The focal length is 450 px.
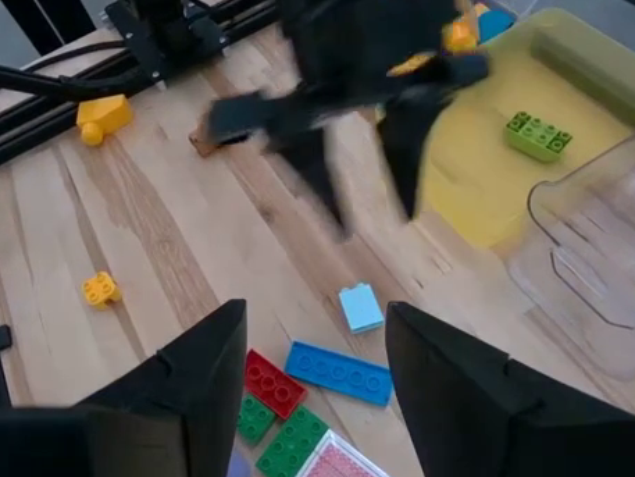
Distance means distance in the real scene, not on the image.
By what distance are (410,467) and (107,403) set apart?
38.2 centimetres

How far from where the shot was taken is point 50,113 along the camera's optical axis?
60.1cm

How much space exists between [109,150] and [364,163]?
337 millimetres

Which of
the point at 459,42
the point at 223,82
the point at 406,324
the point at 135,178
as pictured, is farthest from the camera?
the point at 223,82

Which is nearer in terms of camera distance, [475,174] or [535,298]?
[535,298]

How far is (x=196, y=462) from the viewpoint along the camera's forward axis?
0.208ft

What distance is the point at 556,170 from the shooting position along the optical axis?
0.514 m

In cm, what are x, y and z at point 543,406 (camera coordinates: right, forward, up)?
(3.0, 6.2, -2.2)

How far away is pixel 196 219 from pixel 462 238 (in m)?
0.293

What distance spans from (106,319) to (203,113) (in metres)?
0.298

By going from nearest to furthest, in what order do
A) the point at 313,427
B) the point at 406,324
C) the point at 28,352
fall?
the point at 406,324
the point at 313,427
the point at 28,352

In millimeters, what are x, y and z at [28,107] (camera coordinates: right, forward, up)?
(-412, 605, 187)

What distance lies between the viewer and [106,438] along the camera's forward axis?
3.6cm

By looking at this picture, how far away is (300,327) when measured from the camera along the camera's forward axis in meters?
0.447

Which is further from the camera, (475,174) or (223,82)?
(223,82)

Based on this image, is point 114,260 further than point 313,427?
Yes

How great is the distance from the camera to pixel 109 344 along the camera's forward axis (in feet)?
1.475

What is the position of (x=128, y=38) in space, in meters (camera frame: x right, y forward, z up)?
(-0.281, 0.646, 0.298)

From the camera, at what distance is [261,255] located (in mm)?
488

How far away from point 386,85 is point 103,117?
442 millimetres

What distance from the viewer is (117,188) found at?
0.547m

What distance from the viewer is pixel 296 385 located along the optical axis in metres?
0.400

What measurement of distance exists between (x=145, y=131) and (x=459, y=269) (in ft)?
1.418
